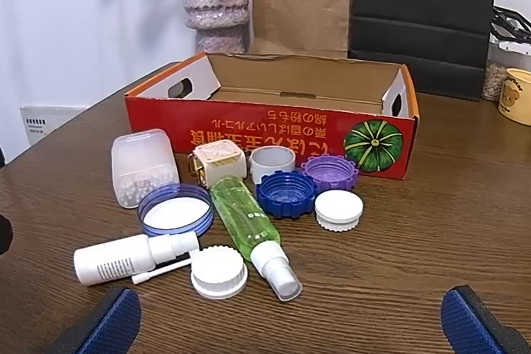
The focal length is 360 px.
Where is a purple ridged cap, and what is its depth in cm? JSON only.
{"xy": [329, 172], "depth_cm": 34.5}
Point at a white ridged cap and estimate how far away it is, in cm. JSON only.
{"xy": [219, 271], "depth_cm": 23.8}
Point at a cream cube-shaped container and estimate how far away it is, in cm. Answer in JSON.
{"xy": [219, 158], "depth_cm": 33.5}
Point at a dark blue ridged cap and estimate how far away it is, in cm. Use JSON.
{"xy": [286, 194], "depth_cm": 32.5}
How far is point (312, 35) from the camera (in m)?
0.66
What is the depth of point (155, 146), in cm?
34.2
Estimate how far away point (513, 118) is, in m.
0.53
